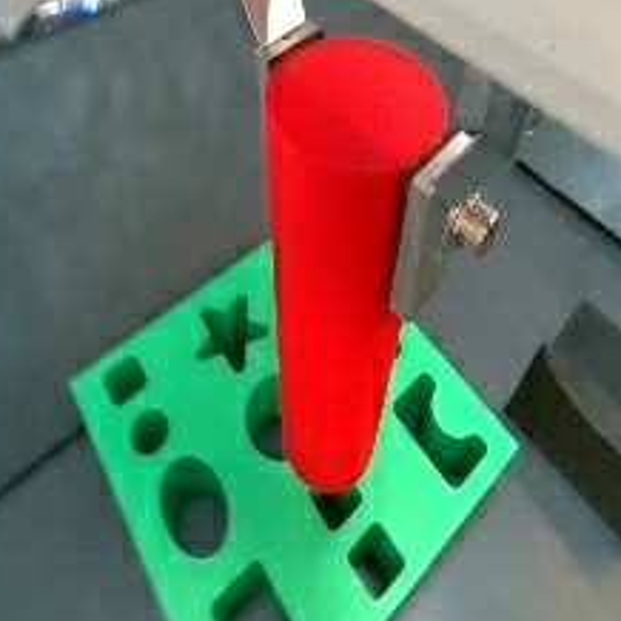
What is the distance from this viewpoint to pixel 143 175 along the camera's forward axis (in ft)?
1.21

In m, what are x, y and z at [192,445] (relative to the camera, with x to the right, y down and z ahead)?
(-0.080, 0.069, 0.302)

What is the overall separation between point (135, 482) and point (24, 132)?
0.681ft

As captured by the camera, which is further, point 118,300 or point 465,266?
point 465,266

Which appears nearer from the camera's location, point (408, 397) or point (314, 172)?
point (314, 172)

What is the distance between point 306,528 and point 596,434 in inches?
8.27

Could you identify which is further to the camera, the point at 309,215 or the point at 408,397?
the point at 408,397

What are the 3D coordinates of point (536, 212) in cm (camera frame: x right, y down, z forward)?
(25.5, -8.3, 49.7)

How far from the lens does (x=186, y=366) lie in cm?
33.1

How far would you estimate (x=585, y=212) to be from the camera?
1.600 feet

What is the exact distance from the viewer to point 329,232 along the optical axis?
0.400ft

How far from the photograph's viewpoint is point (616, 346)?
375mm

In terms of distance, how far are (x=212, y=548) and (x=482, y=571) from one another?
194 mm

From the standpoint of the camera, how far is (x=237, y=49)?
0.40 m

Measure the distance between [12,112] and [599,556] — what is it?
491 millimetres

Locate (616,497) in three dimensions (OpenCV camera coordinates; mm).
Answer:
(222, 101, 315)

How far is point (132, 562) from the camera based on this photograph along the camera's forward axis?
31.2 centimetres

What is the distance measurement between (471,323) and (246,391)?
0.22 m

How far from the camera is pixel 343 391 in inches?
6.55

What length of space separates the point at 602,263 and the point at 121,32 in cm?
48.7

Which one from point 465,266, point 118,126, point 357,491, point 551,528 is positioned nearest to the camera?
point 357,491

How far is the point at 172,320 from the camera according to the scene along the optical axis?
349 millimetres

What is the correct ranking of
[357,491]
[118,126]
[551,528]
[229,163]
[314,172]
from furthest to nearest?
[229,163] > [118,126] > [551,528] > [357,491] > [314,172]
